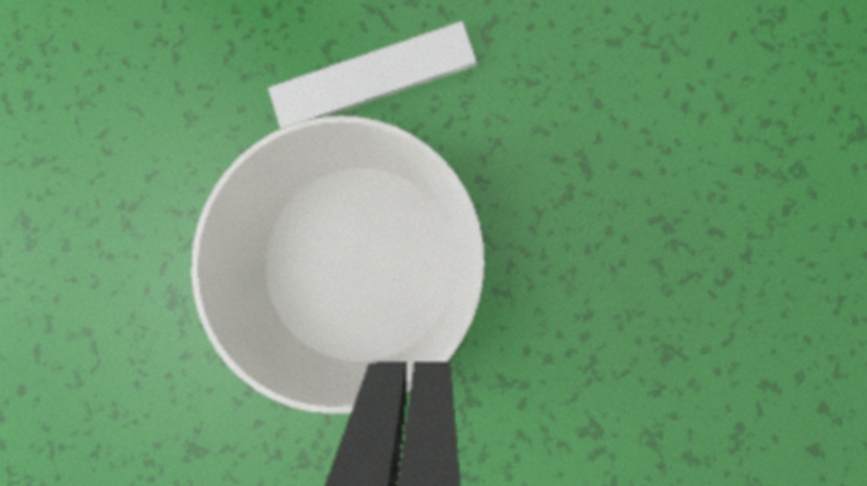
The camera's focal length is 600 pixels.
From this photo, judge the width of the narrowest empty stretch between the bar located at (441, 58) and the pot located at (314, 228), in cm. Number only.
2.1

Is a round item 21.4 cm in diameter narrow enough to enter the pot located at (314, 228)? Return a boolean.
false

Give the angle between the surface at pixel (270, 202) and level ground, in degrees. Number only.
67

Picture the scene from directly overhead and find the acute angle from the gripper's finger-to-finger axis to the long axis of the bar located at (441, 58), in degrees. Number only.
18

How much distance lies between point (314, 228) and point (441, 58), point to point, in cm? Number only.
9.2

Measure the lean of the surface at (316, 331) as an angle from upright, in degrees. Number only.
90

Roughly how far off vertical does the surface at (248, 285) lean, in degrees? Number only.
22

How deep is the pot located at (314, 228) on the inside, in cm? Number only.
4.1

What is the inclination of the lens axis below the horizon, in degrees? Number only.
84

